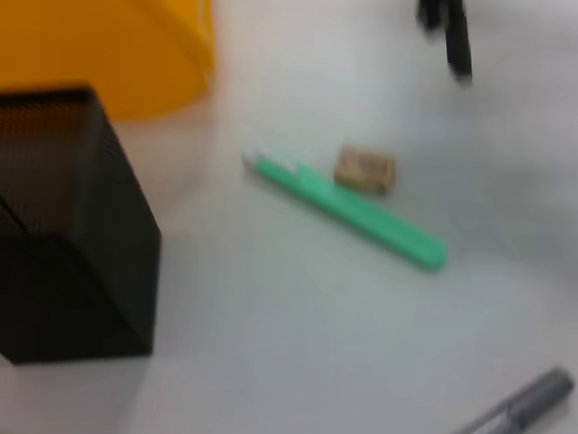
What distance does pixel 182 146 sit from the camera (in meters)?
0.37

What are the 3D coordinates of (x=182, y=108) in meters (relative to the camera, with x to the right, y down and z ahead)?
(-0.070, -0.072, 0.389)

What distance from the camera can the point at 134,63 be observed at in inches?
13.18

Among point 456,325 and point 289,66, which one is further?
point 289,66

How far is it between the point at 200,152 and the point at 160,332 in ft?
0.39

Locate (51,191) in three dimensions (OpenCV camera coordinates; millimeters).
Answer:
(-91, -10, 228)

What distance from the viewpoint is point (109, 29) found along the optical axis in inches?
12.32

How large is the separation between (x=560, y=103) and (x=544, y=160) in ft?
0.16

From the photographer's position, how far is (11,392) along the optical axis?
28.6 cm

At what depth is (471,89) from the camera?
0.38 meters

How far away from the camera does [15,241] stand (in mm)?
208

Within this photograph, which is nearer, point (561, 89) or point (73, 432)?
point (73, 432)

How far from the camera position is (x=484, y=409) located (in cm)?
27.1

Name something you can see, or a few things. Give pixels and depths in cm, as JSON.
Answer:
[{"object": "pen holder", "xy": [63, 229], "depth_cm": 20.7}]

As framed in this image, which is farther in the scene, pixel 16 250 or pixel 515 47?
pixel 515 47

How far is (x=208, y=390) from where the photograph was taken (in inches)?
11.09

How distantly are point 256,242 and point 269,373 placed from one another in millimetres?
75

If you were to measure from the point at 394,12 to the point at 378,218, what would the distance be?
0.604ft
